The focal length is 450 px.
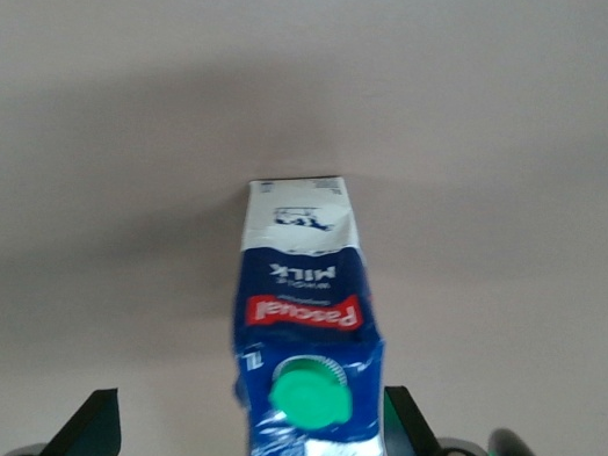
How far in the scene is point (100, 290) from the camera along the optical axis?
0.408 m

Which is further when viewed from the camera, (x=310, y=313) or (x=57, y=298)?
(x=57, y=298)

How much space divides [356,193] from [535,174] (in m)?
0.150

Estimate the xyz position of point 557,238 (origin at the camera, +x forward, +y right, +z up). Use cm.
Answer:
(41.2, 22.7, -0.9)

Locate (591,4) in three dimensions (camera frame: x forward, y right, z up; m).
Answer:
(0.329, 0.204, 0.160)

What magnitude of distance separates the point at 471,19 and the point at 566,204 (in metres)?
0.182

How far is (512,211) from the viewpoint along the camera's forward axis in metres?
0.397

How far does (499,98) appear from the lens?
0.354m

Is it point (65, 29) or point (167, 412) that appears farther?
point (167, 412)

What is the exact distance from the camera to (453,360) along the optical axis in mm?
467

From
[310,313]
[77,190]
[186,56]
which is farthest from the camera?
[77,190]

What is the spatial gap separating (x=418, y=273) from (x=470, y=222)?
6.5 cm

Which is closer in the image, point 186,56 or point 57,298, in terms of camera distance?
point 186,56

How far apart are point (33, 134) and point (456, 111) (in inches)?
13.15

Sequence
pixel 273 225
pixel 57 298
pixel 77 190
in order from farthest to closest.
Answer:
pixel 57 298 > pixel 77 190 > pixel 273 225

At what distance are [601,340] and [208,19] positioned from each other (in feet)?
1.567

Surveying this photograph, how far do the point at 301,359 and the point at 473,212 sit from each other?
25.3 cm

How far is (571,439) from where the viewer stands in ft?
1.733

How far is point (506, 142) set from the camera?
1.214 feet

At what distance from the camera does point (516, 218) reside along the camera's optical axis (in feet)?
1.314

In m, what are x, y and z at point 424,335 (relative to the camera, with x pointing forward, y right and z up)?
(0.451, 0.119, -0.107)

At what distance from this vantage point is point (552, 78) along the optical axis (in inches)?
13.79

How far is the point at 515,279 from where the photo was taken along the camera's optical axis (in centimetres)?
42.8
